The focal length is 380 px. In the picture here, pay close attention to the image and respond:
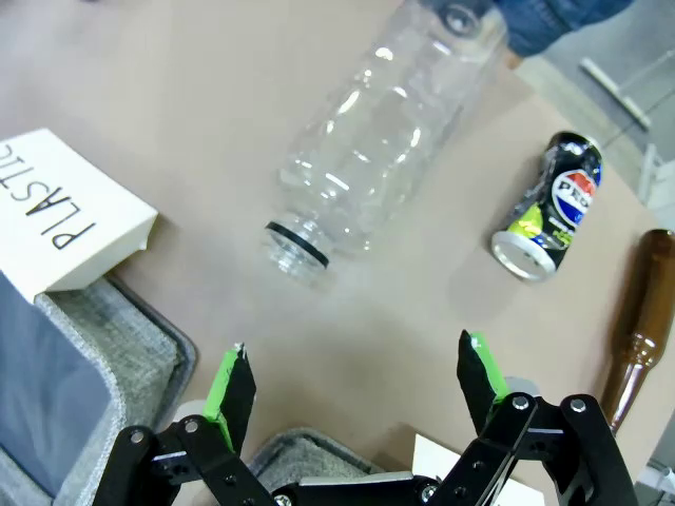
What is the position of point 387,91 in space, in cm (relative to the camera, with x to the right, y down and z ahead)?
(3.8, -12.8, 27.0)

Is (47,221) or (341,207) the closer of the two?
(47,221)

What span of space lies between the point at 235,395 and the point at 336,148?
0.19m

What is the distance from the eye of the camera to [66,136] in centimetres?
23.9

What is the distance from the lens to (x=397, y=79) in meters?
0.27

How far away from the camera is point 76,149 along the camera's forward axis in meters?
0.24

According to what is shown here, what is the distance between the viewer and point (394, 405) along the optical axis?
24.8 cm

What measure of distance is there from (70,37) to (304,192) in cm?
27.3

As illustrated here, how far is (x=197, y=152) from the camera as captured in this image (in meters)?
0.25

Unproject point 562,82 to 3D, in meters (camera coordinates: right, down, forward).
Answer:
(0.945, -0.743, 1.295)

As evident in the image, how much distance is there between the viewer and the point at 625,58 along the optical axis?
3.598 feet

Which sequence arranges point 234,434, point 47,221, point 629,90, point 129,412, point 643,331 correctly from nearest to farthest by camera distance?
1. point 234,434
2. point 129,412
3. point 47,221
4. point 643,331
5. point 629,90

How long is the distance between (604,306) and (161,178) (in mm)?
370

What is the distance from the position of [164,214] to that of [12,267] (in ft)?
0.40

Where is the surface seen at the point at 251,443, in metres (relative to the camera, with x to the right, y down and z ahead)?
(-0.057, 0.122, 0.233)

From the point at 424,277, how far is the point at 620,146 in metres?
1.65

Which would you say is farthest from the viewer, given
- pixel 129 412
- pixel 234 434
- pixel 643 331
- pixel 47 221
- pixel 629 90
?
pixel 629 90

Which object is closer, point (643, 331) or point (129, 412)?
point (129, 412)

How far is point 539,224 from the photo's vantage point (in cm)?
22.5

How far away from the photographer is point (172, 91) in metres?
0.25

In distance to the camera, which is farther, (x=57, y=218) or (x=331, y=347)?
(x=331, y=347)

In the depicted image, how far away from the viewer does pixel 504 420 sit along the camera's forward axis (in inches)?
3.48

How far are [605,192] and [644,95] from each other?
5.001 feet
